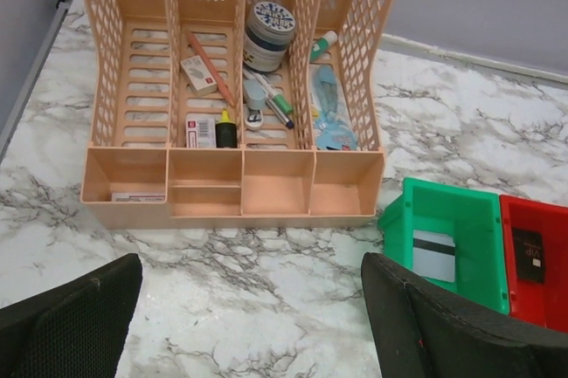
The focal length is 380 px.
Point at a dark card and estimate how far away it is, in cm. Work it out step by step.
Position in the image: (527, 239)
Edge pixels: (526, 230), (531, 280)
Size in pixels = √((531 - 526)² + (280 - 230)²) = 50 px
Physical size ≈ 6.7 cm
Distance = focal length × physical size / size in pixels = 380 × 6.7 / 50 = 50.9 cm
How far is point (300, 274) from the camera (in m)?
0.465
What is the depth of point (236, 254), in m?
0.463
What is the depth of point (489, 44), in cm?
61.3
